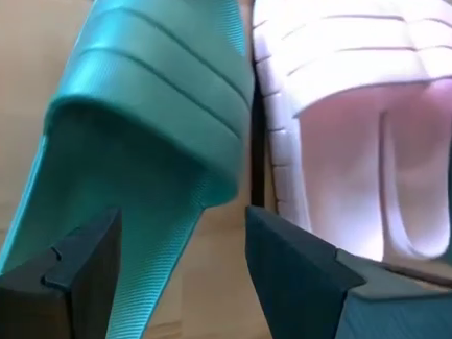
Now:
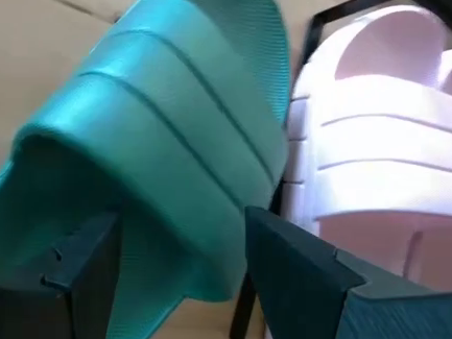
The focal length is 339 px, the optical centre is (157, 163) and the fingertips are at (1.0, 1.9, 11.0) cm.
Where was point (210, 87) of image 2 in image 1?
[178, 39]
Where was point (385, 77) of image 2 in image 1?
out of view
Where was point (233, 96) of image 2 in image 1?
[197, 42]
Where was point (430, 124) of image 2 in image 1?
[369, 16]
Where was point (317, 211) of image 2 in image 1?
[294, 110]
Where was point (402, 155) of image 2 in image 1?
[351, 46]
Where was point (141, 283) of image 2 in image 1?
[168, 203]
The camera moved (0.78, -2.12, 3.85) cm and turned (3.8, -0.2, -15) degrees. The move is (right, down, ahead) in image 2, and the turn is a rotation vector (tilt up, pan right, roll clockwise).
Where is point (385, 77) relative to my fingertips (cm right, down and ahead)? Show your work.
Match in image 1: out of view, so can't triangulate
Estimated depth ≈ 18.0 cm
Right of the camera ≈ 12.3 cm
Down from the camera ≈ -4.6 cm
From the fingertips = (right, down, depth) - fingertips = (12.3, -4.6, 18.0) - (1.0, 1.9, 11.0) = (11.3, -6.5, 7.0) cm
Between the fingers? no
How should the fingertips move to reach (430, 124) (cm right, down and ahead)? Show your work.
Match in image 1: (369, 16)
Lens distortion: small
With the camera's turn undone = (369, 16) rotated by (-3.8, 0.2, 15) degrees = (394, 100)
Disparity in x = 394 - 430 = -36 px
Pixels from centre = 394 - 157 = 237 px
Depth = (focal length × move right - pixels from centre × move ahead) / disparity = (339 × 0.78 - 237 × 3.85) / (-36) = (264.42 - 912.45) / (-36) = -648.03 / (-36) = 18.0 cm
Right of the camera ≈ 14.7 cm
Down from the camera ≈ -2.1 cm
From the fingertips = (right, down, depth) - fingertips = (14.7, -2.1, 18.0) - (1.0, 1.9, 11.0) = (13.7, -4.0, 7.0) cm
Between the fingers? no
